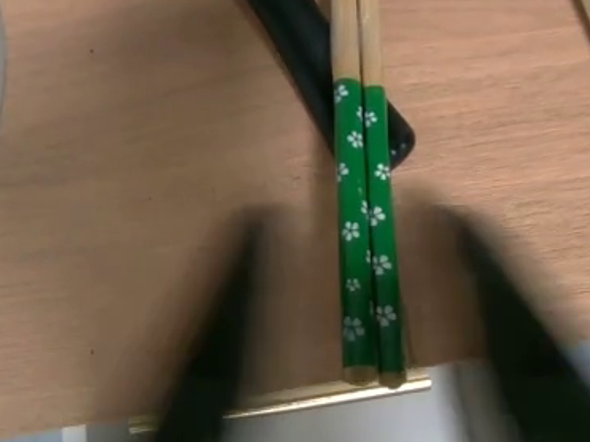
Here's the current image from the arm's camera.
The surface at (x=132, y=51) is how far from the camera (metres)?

0.18 m.

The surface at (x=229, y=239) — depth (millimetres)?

157 mm.

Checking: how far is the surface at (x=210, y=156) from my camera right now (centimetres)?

17 cm.

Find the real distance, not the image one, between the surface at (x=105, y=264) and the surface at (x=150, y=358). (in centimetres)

3 cm.

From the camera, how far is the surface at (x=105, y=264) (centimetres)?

16 cm.

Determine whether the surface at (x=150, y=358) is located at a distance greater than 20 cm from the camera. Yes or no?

No.

